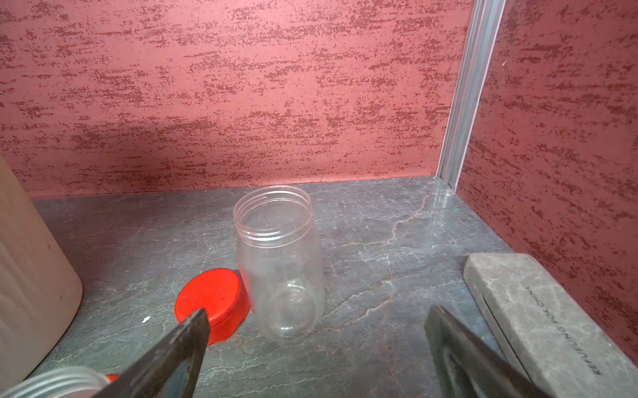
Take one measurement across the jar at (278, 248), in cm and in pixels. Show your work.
Physical size ≈ 13.9 cm
Edges: (273, 186), (287, 341)
Size in the image = √((287 − 273)² + (341 − 186)²) = 156 px
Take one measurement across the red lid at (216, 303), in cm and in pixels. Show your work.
Physical size ≈ 7.0 cm
Edges: (188, 282), (240, 322)
Size in the image = √((240 − 188)² + (322 − 282)²) = 66 px
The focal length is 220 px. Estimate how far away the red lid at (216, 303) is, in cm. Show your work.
Distance from the camera = focal length × physical size ÷ size in the image = 220 × 7.0 ÷ 66 = 23.3 cm
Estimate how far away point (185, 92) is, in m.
0.42
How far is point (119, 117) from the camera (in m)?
0.45
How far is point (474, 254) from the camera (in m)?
0.25
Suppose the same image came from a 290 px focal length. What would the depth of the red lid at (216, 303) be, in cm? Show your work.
Distance from the camera = focal length × physical size ÷ size in the image = 290 × 7.0 ÷ 66 = 30.8 cm
